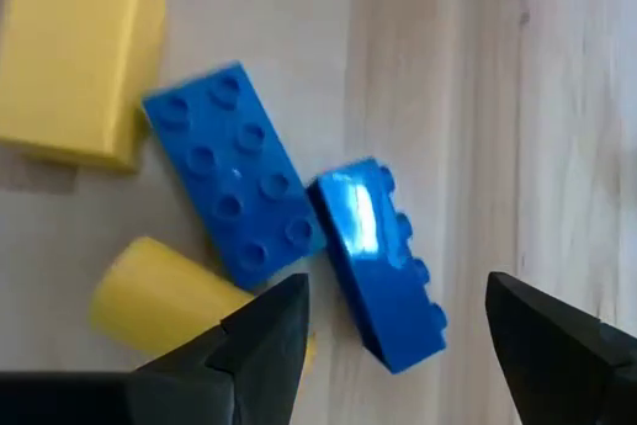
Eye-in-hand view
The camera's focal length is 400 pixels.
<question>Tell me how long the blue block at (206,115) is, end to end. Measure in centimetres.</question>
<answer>6.3 centimetres, roughly.</answer>
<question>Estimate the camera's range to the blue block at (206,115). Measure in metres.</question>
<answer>I'd estimate 0.121 metres.</answer>
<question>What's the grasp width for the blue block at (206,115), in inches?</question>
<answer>About 1.3 inches.</answer>
